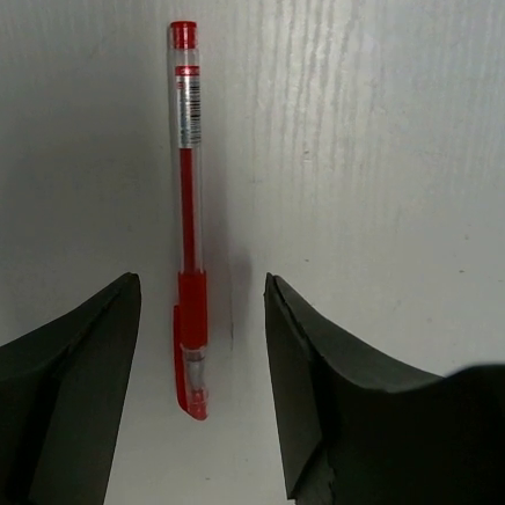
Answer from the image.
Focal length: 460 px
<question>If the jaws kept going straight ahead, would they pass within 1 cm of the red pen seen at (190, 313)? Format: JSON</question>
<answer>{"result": false}</answer>
